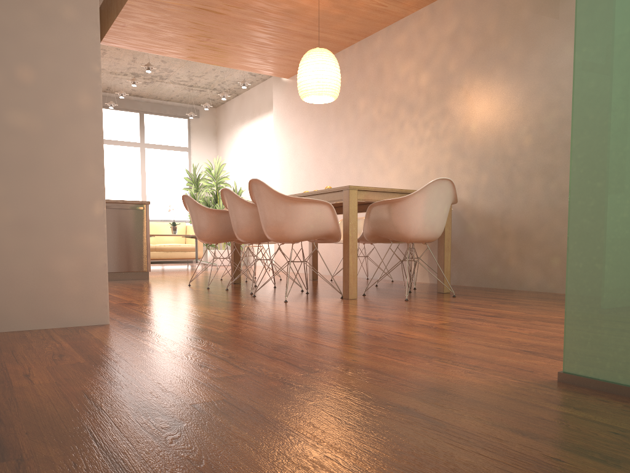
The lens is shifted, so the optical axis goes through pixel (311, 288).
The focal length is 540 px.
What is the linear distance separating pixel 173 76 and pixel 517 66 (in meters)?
6.87

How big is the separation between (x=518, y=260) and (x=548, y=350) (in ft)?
9.43

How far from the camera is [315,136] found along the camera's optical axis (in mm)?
7314

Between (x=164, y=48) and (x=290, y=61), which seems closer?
(x=164, y=48)

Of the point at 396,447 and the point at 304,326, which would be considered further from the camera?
the point at 304,326

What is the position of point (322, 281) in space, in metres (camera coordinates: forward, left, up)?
(5.96, -0.12, 0.09)

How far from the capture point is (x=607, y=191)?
142cm

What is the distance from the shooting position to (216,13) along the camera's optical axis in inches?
222

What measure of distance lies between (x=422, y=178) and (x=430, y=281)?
3.51 ft

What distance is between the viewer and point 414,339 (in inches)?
88.9

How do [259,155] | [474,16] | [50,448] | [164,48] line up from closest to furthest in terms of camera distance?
[50,448]
[474,16]
[164,48]
[259,155]

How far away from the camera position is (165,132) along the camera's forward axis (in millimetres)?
11362

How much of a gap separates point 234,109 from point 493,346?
1011 centimetres

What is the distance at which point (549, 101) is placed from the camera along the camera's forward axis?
4.38 m

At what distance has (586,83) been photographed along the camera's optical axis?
1.45m

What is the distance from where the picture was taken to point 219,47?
6.62 meters

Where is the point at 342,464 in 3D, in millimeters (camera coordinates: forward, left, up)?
(965, -55, -311)

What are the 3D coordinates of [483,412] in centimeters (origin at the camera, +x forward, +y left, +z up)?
(126, -40, -29)

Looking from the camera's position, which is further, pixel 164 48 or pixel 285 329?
pixel 164 48

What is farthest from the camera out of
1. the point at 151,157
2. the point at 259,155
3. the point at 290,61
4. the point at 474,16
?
the point at 151,157

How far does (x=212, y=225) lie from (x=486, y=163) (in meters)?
2.56

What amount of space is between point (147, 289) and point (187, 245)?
5161mm

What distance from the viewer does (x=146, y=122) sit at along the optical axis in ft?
36.6
